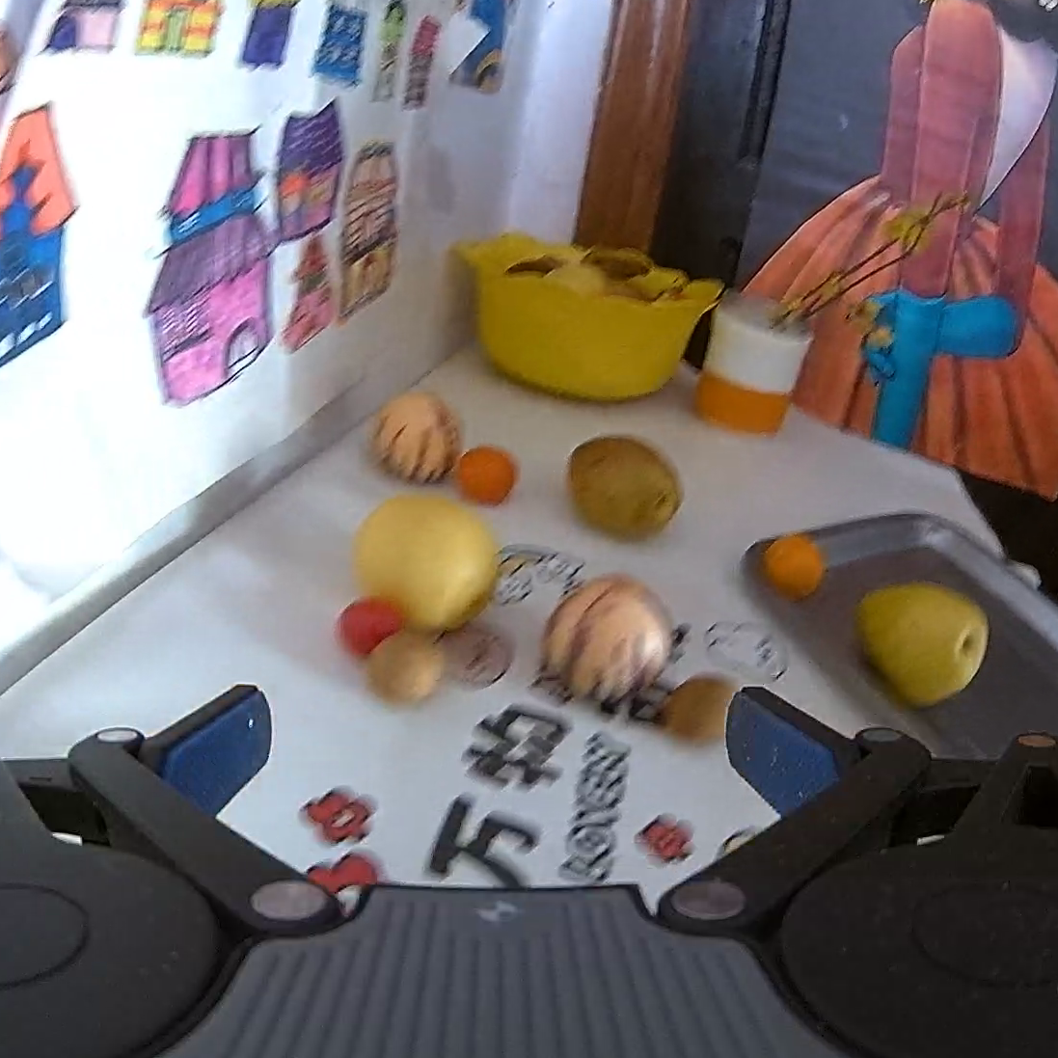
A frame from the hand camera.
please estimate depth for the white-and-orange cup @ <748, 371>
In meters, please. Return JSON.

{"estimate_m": 0.528}

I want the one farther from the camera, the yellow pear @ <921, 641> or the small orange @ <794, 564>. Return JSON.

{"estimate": "small orange"}

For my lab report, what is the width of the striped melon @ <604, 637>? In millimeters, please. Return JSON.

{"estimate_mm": 49}

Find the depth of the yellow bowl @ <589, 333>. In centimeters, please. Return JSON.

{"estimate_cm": 49.9}

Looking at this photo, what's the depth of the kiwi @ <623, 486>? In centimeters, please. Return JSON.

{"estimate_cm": 36.9}

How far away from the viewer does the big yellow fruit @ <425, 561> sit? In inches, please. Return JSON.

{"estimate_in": 10.8}

